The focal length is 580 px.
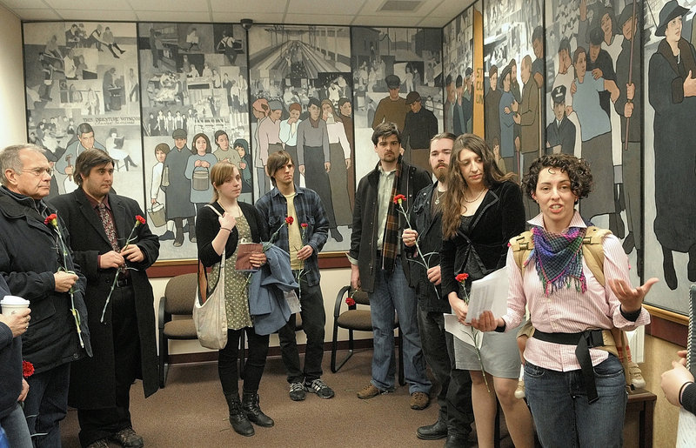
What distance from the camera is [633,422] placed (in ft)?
9.23

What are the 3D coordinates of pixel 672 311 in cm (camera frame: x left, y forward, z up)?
(-148, 264, -40)

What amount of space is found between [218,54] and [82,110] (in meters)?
1.27

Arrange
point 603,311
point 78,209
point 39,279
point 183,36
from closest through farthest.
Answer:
1. point 603,311
2. point 39,279
3. point 78,209
4. point 183,36

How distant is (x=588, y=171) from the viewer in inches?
78.3

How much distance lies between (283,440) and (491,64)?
3.05m

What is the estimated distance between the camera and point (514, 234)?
2.62 m

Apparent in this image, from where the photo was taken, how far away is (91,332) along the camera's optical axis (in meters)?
3.13

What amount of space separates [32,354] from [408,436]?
210 centimetres

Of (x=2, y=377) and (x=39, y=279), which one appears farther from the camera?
(x=39, y=279)

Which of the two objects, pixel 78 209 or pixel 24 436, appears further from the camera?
pixel 78 209

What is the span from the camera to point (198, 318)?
3.34 m

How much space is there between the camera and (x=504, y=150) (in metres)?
4.21

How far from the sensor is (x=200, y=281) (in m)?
3.40

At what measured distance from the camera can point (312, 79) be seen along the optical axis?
17.3ft

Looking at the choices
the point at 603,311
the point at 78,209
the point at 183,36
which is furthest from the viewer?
the point at 183,36

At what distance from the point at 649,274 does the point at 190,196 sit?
3755mm

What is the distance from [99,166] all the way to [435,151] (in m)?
1.86

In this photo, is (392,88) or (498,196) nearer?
(498,196)

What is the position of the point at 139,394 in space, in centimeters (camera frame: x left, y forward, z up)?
(162, 448, -132)

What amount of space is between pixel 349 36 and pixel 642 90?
10.3 ft

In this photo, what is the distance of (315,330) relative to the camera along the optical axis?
13.9 ft

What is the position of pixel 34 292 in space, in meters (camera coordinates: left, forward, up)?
(1.36, 2.50, -0.30)
